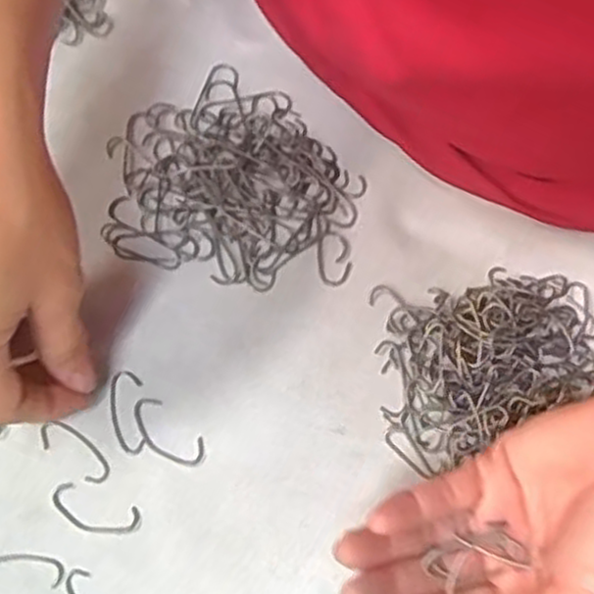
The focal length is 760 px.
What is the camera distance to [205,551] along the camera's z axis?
315mm

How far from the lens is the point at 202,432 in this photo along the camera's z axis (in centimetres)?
33.1

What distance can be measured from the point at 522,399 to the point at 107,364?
0.607 ft

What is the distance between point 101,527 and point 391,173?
0.698 ft

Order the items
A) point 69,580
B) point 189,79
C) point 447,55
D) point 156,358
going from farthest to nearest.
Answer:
point 189,79
point 156,358
point 69,580
point 447,55

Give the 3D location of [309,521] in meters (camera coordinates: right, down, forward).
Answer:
(0.005, 0.097, 0.320)

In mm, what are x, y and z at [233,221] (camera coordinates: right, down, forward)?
(-30, -36, 364)

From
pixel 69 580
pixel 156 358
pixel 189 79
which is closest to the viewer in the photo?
pixel 69 580

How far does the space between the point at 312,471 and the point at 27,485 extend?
123mm

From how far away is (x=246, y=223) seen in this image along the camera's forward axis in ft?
1.194

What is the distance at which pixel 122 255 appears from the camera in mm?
360

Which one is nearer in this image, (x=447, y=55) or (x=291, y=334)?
(x=447, y=55)

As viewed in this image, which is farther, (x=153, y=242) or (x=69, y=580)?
(x=153, y=242)

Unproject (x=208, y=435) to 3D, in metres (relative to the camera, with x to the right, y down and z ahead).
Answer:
(-0.039, 0.061, 0.331)

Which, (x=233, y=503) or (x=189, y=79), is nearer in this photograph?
(x=233, y=503)

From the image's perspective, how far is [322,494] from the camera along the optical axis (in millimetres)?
324

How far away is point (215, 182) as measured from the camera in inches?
14.48

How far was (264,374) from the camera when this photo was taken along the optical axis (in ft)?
1.114

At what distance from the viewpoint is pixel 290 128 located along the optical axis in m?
0.383

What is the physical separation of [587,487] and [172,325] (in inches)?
7.49

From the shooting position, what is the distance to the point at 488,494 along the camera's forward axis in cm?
28.1

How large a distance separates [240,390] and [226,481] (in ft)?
0.133

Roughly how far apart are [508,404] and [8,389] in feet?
0.673
